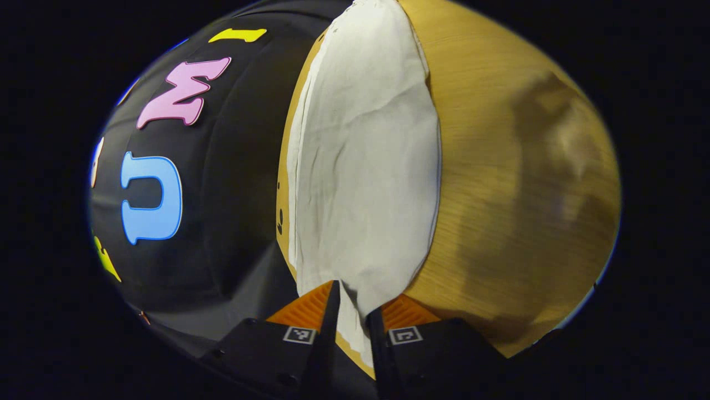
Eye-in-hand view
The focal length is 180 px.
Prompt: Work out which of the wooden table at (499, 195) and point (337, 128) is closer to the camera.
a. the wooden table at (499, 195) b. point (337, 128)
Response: a. the wooden table at (499, 195)

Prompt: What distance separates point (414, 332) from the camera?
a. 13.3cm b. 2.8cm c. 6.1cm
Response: c. 6.1cm

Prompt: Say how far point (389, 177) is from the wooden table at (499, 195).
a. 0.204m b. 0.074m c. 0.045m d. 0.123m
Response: b. 0.074m

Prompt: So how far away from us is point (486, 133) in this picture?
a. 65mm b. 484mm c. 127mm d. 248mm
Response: a. 65mm

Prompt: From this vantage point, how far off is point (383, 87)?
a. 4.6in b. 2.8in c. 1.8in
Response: a. 4.6in

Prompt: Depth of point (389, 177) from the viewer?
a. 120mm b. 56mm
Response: a. 120mm

